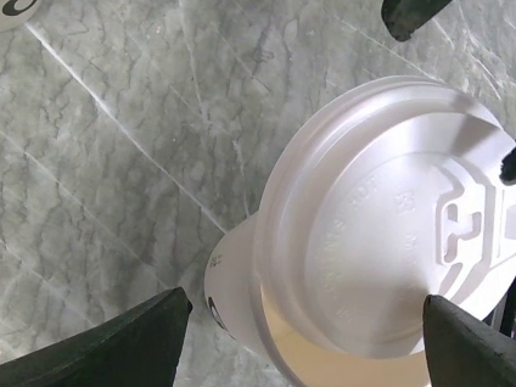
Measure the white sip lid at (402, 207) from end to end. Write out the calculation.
Real size ~ 8.1 cm
Edge pixels: (326, 347), (464, 95)
Size in the image = sqrt((464 - 326)**2 + (347 - 95)**2) = 287 px
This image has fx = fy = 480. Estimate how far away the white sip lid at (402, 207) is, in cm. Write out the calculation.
Distance = focal length * real size / size in the image = 480 * 8.1 / 287 = 13.5 cm
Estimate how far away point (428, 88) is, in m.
0.130
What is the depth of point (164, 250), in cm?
23.3
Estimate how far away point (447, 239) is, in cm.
14.1
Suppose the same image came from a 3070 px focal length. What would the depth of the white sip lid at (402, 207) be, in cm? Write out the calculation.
Distance = focal length * real size / size in the image = 3070 * 8.1 / 287 = 86.6 cm
